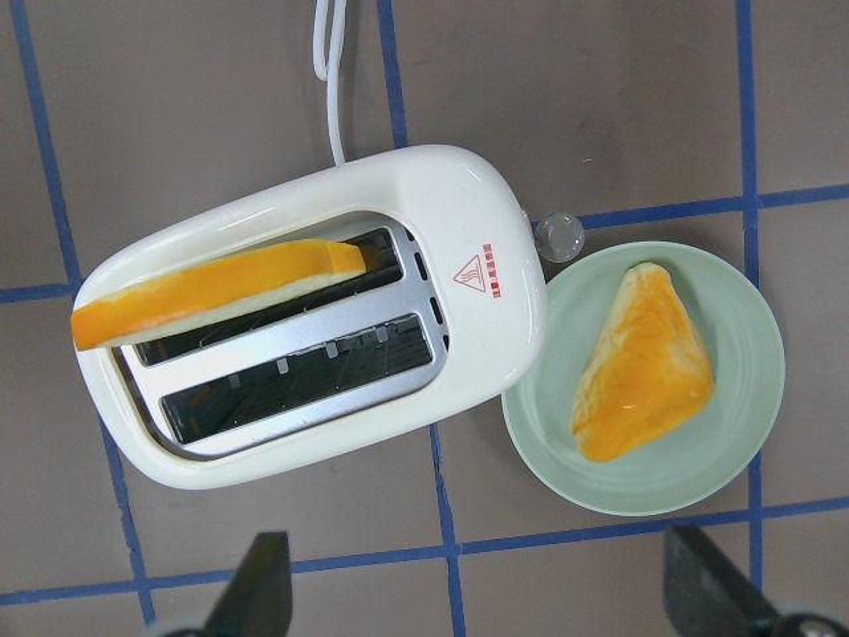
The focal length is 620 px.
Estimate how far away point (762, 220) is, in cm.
43.3
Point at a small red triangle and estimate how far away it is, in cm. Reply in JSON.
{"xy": [470, 272], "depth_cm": 27.8}
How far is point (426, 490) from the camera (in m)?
0.471
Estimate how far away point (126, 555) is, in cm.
48.3
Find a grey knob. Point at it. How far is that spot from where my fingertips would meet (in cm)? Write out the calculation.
Where the fingertips would meet: at (472, 540), depth ≈ 16.0 cm
Grey knob: at (560, 235), depth ≈ 30.0 cm
Ahead = object depth − fingertip depth = 30.0 − 16.0 = 14.0 cm
Right of the fingertips ≈ 5.3 cm
Down from the fingertips ≈ -9.8 cm
Total distance = √(ahead² + right² + down²) = √(14.0² + 5.3² + (-9.8)²) = 17.9 cm
